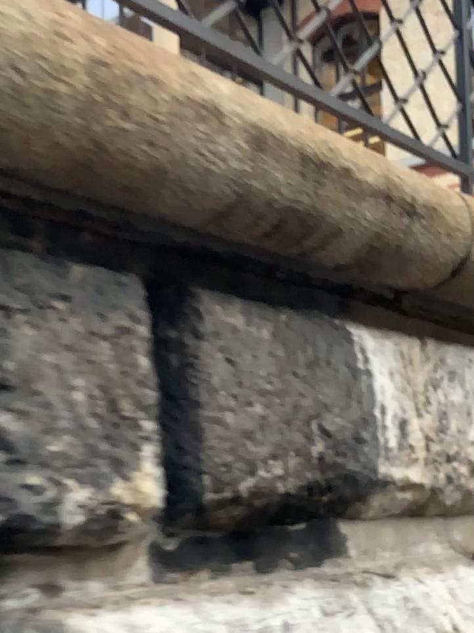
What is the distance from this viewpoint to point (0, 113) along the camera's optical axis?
3.46 feet

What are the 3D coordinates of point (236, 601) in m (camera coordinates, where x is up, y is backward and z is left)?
(-0.37, -1.37, 0.00)

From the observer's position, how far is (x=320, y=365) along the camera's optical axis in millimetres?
1624

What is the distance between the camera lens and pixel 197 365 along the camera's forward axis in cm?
141

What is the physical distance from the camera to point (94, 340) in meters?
1.25

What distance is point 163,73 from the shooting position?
1.21 metres

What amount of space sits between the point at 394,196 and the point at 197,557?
624 mm

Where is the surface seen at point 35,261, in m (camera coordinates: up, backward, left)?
(0.06, -1.20, 0.23)

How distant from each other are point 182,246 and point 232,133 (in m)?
0.25

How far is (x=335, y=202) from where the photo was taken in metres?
1.52

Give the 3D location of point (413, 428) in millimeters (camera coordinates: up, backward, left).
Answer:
(-198, -1853, -312)

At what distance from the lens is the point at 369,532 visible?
179cm

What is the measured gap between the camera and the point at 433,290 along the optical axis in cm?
191

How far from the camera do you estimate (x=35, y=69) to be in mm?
1055
